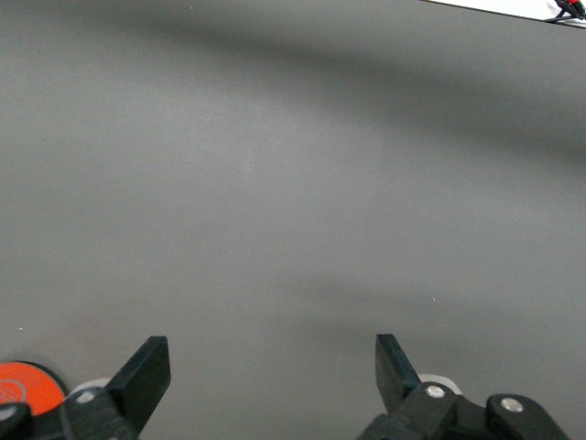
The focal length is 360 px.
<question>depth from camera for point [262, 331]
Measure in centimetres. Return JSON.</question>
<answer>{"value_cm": 61.5}</answer>
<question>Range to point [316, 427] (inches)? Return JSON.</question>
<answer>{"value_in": 24.8}</answer>
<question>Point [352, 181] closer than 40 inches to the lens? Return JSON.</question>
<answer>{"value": true}</answer>
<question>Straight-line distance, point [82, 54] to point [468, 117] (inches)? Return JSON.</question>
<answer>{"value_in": 25.2}</answer>
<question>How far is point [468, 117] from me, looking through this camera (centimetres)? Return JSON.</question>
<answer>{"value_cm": 57.4}</answer>
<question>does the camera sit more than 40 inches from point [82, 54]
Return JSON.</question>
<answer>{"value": false}</answer>
